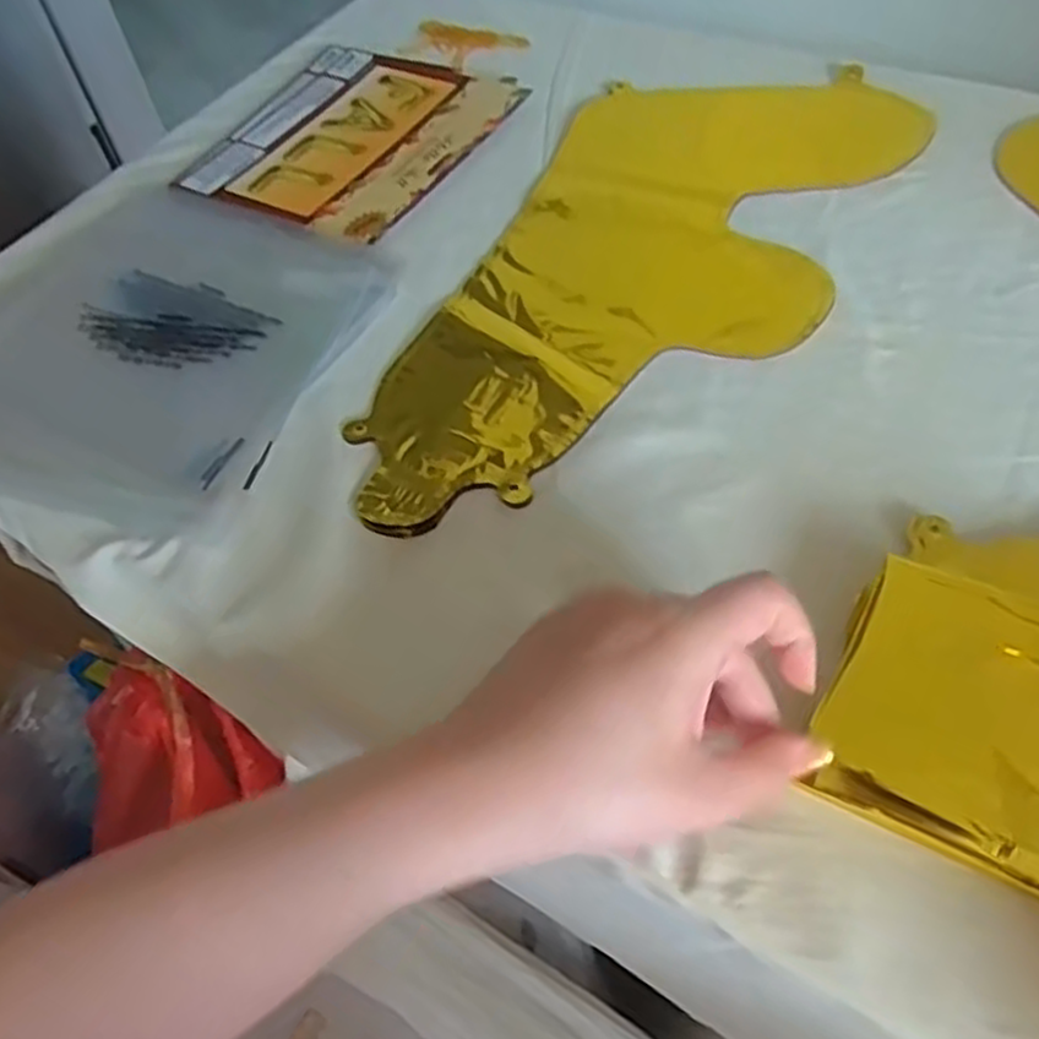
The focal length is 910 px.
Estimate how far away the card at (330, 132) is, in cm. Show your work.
Edge pixels: (174, 183), (528, 91)
Actual span: about 25.1 cm
Apparent span = sqrt((528 - 174)^2 + (183 - 91)^2) = 366 px
Distance from the camera = focal length * actual span / apparent span = 910 * 25.1 / 366 = 62.4 cm
